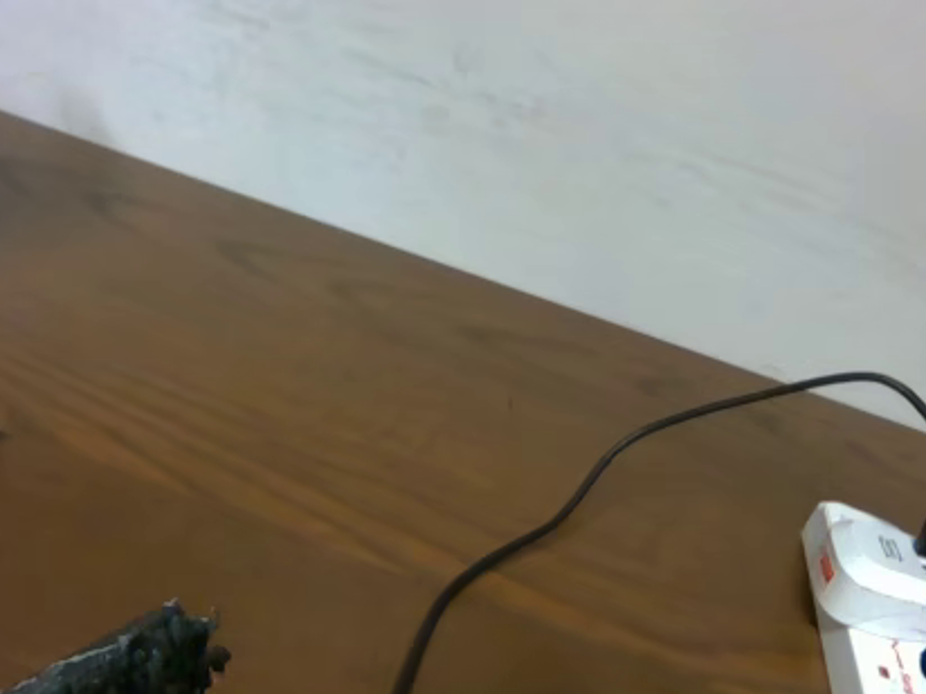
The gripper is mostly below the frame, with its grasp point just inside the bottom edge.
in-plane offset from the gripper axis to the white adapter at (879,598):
Right: 146 millimetres and down: 144 millimetres
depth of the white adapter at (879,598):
324 millimetres
